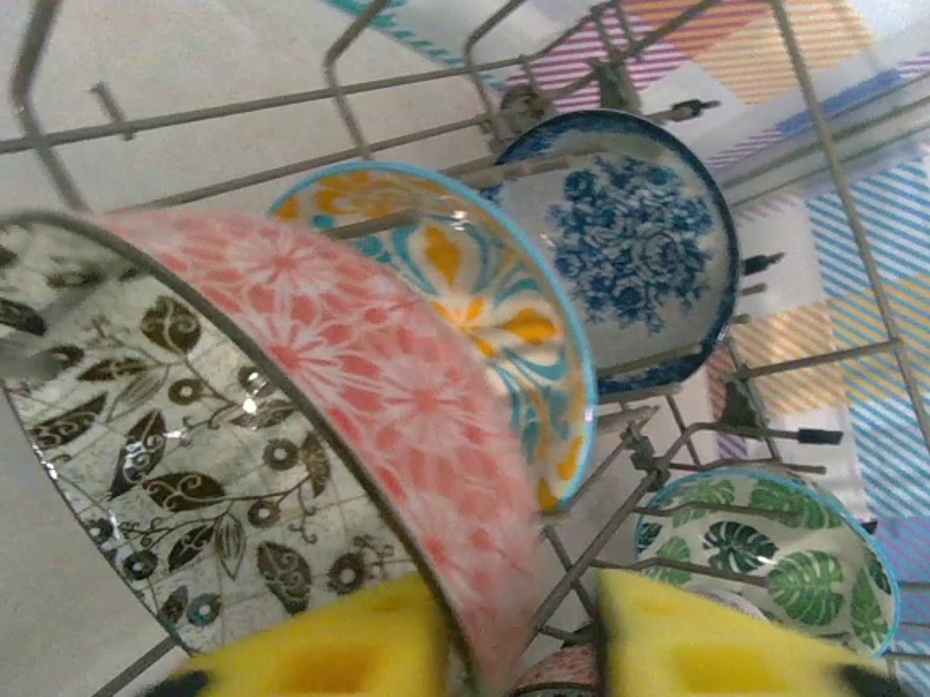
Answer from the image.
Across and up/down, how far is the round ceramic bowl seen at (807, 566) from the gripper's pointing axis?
right 15.7 centimeters, down 17.6 centimeters

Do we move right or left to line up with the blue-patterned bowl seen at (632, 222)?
right

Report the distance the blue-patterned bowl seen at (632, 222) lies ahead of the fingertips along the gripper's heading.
~21.5 centimeters

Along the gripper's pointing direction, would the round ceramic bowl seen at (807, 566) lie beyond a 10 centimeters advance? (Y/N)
Y

